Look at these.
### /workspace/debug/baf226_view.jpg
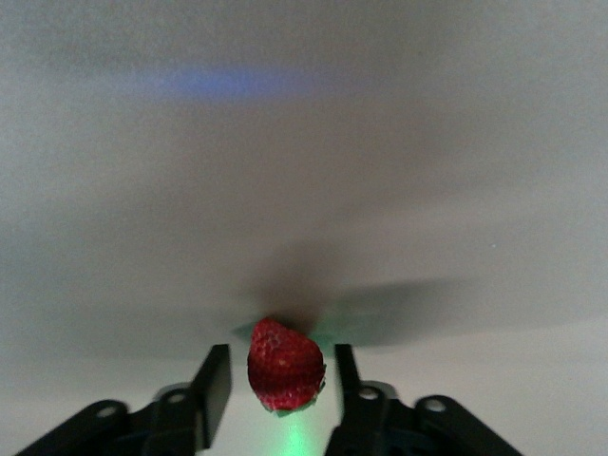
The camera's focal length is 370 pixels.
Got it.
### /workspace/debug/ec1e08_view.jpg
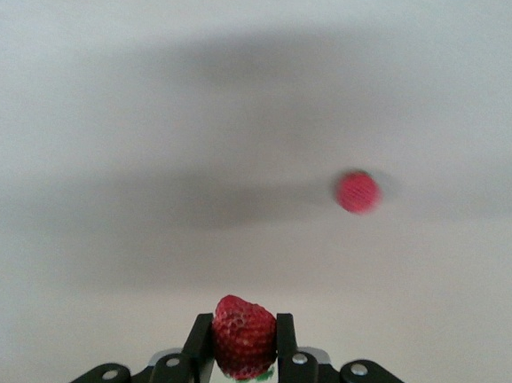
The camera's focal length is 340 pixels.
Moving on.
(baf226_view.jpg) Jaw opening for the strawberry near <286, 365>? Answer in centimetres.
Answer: 3.0 centimetres.
